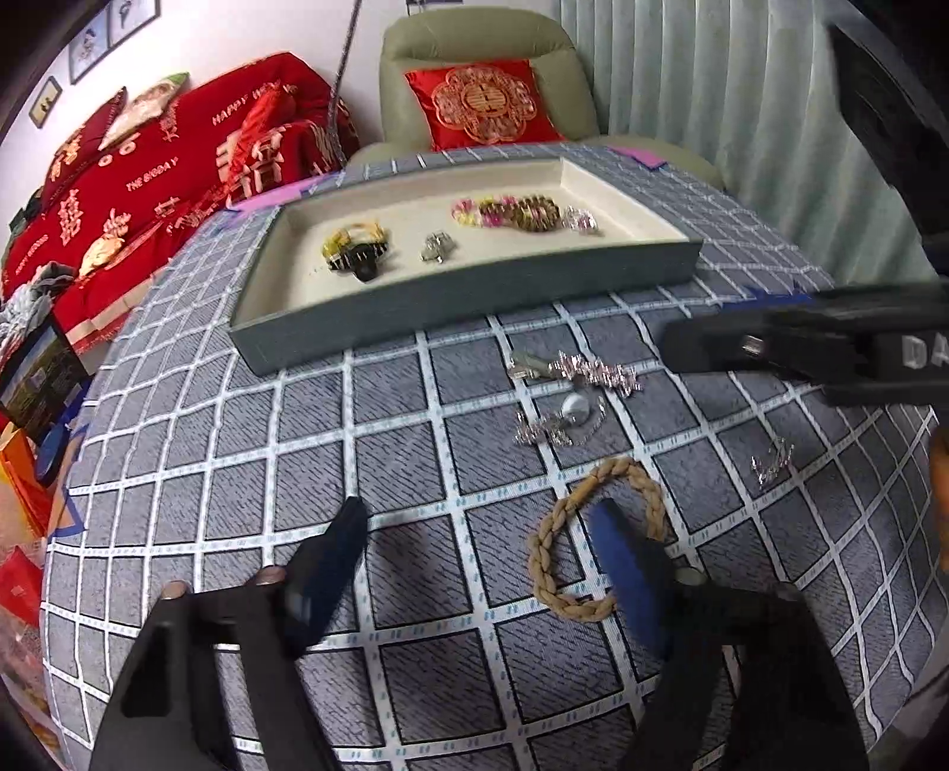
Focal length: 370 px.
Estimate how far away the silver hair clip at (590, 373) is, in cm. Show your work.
Physical span: about 6.1 cm
Edges: (511, 360), (637, 381)
Span in pixels = sqrt((637 - 511)^2 + (381 - 360)^2) = 128 px
Distance from the camera = focal length * physical span / span in pixels = 370 * 6.1 / 128 = 17.6 cm
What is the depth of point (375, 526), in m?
0.126
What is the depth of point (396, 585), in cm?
11.2
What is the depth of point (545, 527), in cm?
11.8
